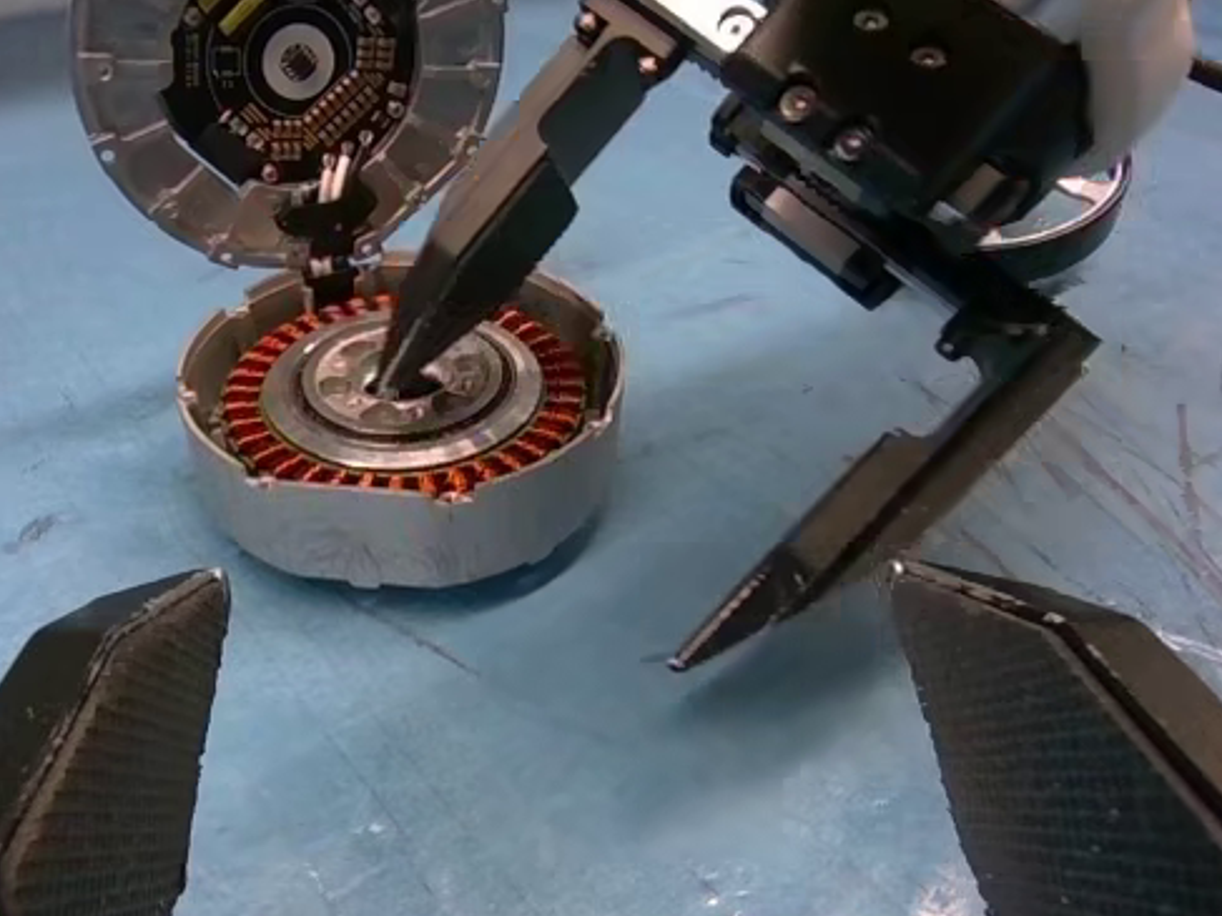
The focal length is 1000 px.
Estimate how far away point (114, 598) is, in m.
0.088
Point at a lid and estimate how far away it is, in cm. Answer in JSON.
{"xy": [259, 38], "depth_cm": 18.4}
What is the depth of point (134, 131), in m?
0.183
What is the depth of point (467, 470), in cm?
19.0
